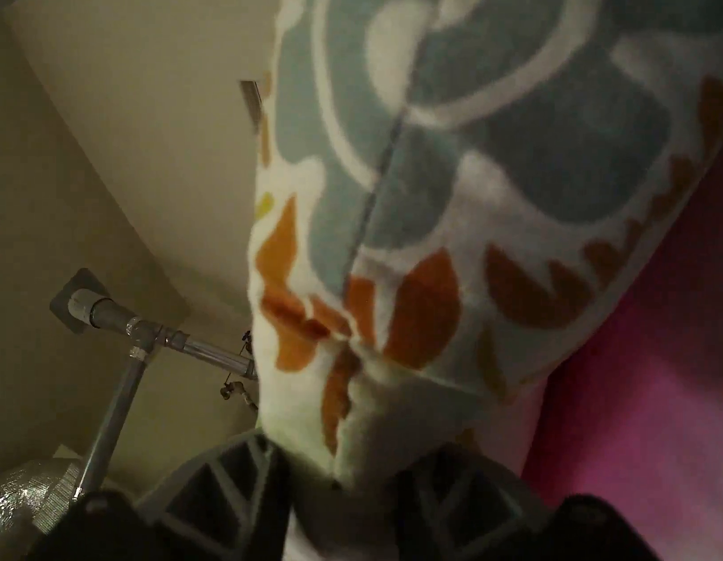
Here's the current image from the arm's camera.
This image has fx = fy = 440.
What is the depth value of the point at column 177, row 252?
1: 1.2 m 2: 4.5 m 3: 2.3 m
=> 3
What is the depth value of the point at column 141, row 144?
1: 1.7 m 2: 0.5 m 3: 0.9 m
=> 1
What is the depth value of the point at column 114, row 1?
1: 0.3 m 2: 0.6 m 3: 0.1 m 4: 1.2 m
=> 4
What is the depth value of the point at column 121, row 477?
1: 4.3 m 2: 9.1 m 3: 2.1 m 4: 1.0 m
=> 3
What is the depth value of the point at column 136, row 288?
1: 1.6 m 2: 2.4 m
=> 2
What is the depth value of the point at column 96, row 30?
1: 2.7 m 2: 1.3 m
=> 2
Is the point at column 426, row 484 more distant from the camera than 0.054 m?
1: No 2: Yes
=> 2
